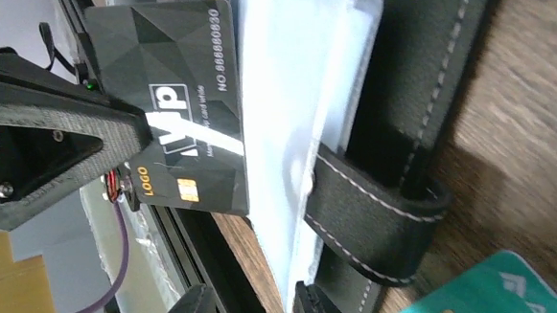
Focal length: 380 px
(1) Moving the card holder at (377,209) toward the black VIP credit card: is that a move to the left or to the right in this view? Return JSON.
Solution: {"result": "left"}
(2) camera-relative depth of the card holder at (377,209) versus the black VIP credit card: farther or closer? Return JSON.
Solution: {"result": "closer"}
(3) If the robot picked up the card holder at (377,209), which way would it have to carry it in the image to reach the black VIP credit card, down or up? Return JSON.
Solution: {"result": "up"}
